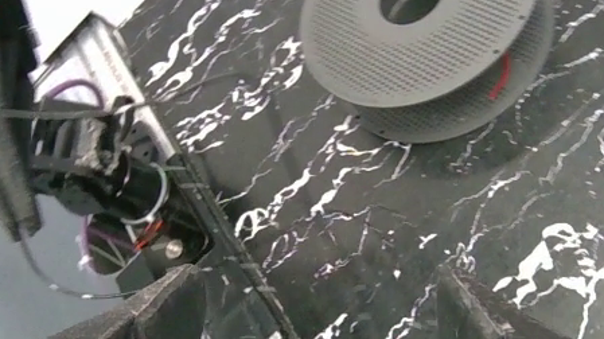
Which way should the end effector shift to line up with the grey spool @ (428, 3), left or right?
right
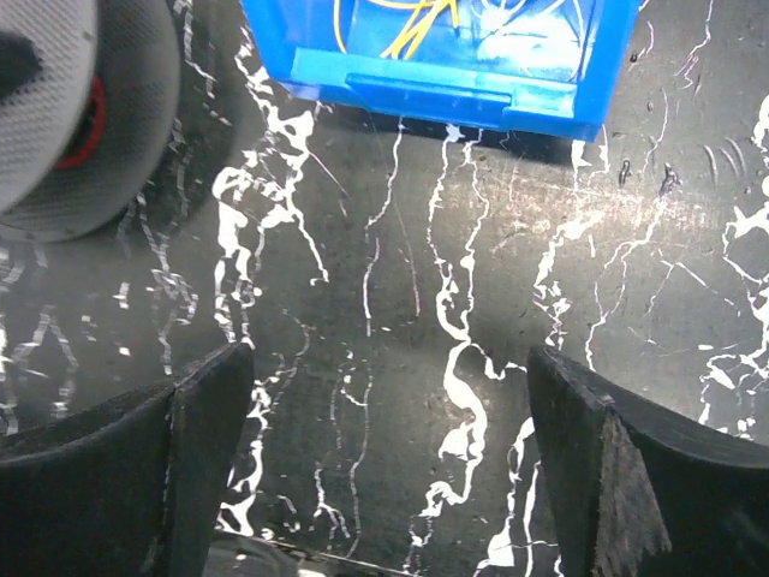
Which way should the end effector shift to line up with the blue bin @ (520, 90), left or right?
right
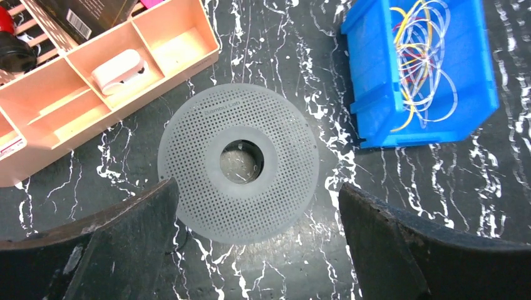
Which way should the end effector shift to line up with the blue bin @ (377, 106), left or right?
right
